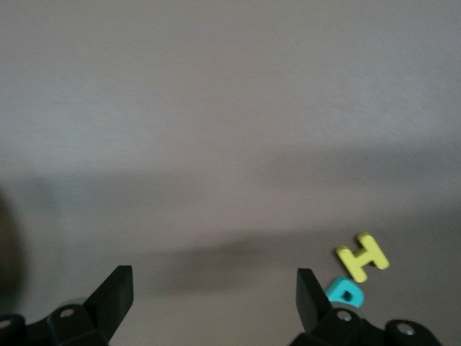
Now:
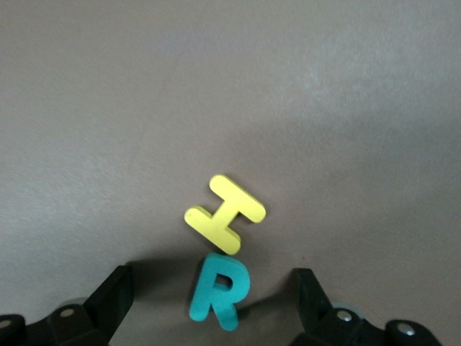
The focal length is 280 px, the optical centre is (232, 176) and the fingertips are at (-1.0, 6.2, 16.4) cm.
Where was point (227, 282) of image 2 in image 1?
[347, 296]
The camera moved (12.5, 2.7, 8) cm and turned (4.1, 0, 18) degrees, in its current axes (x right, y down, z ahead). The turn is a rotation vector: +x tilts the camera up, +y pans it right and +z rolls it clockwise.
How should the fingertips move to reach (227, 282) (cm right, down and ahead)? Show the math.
Match in image 1: (347, 296)
Lens distortion: small
Corrected for the turn = (347, 296) rotated by (-4.1, 0, -18) degrees = (386, 277)
Disparity in x = 386 - 227 = 159 px
Pixels from centre = 386 - 232 = 154 px
Depth = (focal length * move right - pixels from centre * move ahead) / disparity = (280 * 12.5 - 154 * 8) / 159 = (3500 - 1232) / 159 = 2268 / 159 = 14.3 cm
Right of the camera = (x - centre x) * depth / focal length = (227 - 232) * 14.3 / 280 = -0.3 cm
Down from the camera = (y - centre y) * depth / focal length = (282 - 176) * 14.3 / 280 = 5.4 cm
From the fingertips = (right, down, depth) - fingertips = (-0.3, 5.4, 14.3) - (-1.0, 6.2, 16.4) = (0.7, -0.8, -2.1) cm
Between the fingers? yes
